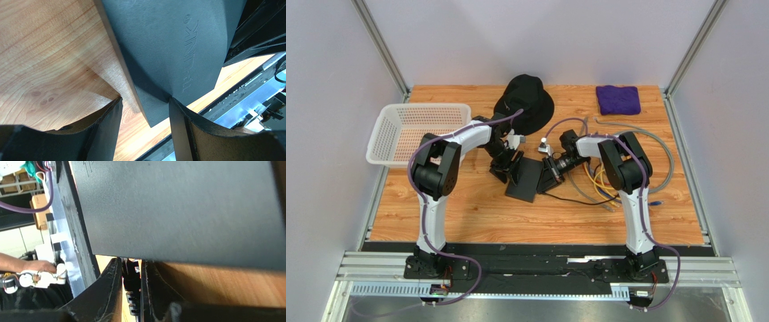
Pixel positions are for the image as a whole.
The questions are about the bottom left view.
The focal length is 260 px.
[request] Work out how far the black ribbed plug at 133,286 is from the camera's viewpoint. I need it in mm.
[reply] The black ribbed plug at 133,286 sits about 137 mm away.
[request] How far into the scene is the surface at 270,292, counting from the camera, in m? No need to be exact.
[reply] Around 0.07 m.
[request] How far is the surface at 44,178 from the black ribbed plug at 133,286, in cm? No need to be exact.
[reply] Straight line: 81 cm.
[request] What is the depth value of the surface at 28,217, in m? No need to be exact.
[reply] I'd estimate 4.38 m.
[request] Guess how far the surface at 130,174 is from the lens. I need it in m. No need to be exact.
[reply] The surface at 130,174 sits about 0.08 m away.
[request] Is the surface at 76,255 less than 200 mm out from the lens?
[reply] No
